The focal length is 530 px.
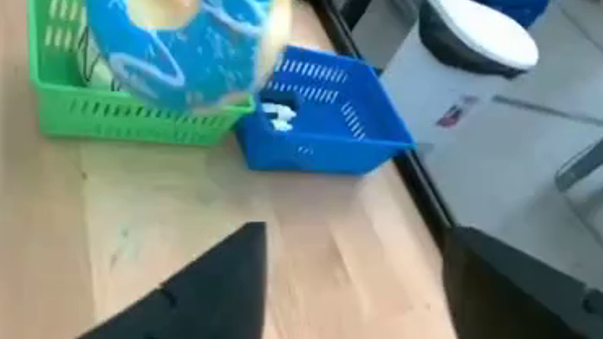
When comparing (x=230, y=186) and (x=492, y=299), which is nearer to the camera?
(x=492, y=299)

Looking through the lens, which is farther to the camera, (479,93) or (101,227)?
(479,93)

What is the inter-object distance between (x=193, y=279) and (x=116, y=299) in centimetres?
25.6

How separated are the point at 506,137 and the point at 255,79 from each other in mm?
2729

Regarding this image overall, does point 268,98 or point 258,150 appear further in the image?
point 268,98

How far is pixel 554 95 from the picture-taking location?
340.2cm

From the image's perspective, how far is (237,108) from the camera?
0.382 metres

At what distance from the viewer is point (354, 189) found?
0.477 meters

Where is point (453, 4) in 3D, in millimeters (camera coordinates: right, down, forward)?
(494, -536, 1685)

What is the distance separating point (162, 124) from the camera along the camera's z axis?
1.214 feet

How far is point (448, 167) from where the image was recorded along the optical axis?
7.307 ft

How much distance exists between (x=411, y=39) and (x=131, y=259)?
5.175ft

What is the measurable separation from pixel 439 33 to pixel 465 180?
31.82 inches

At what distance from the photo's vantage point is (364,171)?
482 mm

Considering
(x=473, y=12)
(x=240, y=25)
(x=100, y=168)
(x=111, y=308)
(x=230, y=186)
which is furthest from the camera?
(x=473, y=12)

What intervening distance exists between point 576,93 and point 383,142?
370.9cm

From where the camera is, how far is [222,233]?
377mm

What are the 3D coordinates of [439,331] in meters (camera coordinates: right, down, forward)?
(0.108, 0.126, 0.414)

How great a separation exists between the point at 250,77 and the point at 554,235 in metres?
2.423

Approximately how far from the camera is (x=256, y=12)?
0.146 metres

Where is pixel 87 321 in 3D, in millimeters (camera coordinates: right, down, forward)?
(-118, 84, 293)

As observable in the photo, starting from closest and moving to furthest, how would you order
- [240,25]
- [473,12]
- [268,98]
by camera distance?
[240,25] < [268,98] < [473,12]

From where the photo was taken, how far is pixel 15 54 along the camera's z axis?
388 mm
